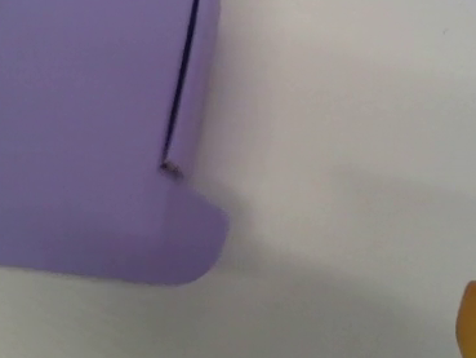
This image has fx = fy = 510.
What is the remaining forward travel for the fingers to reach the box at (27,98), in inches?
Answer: 3.9
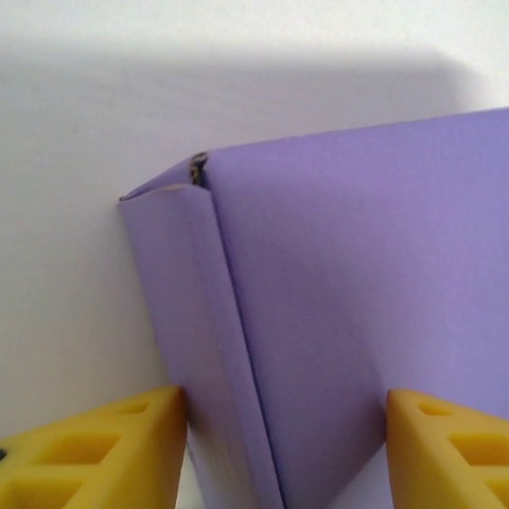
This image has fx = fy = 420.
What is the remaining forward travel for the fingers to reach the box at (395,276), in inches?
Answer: 0.6
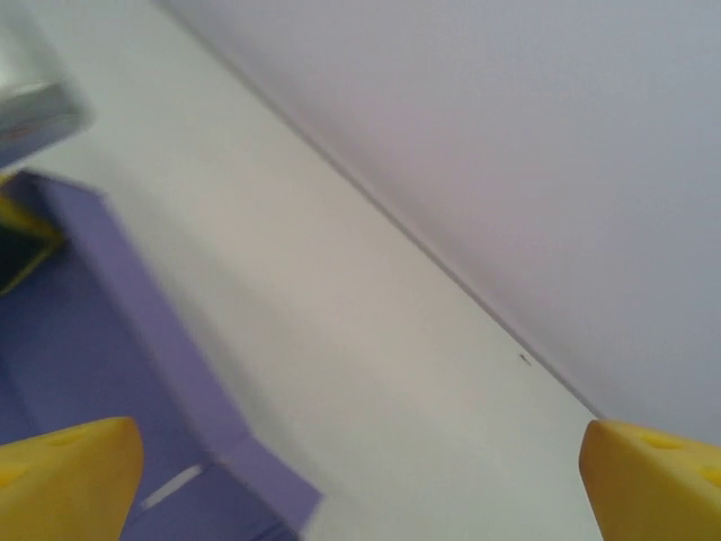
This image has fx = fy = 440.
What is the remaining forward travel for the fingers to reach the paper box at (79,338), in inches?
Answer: 4.5
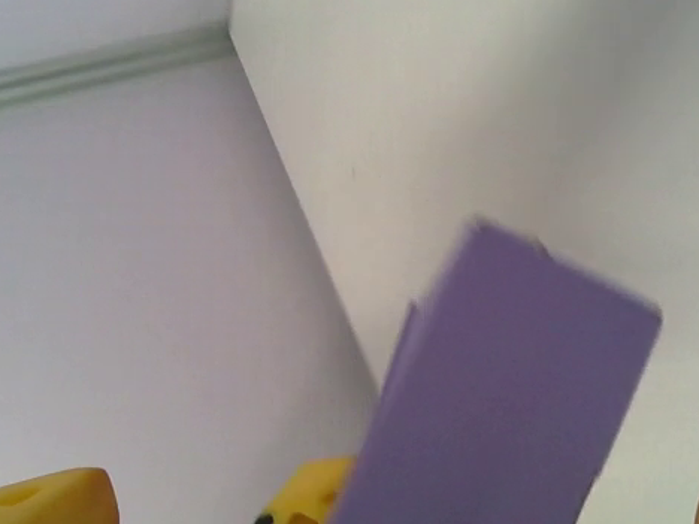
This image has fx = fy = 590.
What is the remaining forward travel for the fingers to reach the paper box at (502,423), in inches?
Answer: 0.7
